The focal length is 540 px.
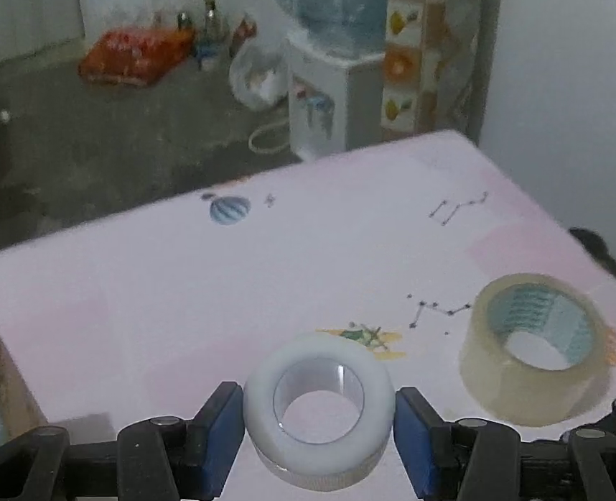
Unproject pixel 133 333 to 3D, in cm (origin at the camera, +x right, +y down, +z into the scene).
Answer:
(-13.6, 6.4, 40.4)

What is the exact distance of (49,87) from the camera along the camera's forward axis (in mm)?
1976

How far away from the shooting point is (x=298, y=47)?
1212mm

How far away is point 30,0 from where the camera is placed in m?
2.206

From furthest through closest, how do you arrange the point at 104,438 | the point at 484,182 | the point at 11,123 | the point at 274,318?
1. the point at 11,123
2. the point at 484,182
3. the point at 274,318
4. the point at 104,438

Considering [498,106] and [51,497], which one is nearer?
[51,497]

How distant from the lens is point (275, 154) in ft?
4.854

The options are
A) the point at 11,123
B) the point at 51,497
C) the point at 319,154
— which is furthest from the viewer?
the point at 11,123

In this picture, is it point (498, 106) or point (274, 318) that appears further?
point (498, 106)

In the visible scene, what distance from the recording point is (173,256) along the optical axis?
0.470 meters

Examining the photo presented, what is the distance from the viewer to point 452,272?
44.6cm

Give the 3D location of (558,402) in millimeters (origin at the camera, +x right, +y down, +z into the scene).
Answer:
(161, 96, 311)

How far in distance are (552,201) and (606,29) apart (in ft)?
1.257

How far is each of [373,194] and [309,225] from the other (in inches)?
3.14

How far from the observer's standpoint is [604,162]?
86.6 centimetres

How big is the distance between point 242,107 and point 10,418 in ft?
5.169

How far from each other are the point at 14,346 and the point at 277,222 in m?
0.262

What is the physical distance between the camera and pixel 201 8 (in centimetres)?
217.0

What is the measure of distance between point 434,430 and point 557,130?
0.991 metres

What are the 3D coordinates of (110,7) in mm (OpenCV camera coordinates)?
(-946, -1166, 2275)

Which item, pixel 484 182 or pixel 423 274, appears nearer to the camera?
pixel 423 274

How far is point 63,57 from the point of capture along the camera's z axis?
225.1 cm

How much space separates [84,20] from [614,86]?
2.419 metres
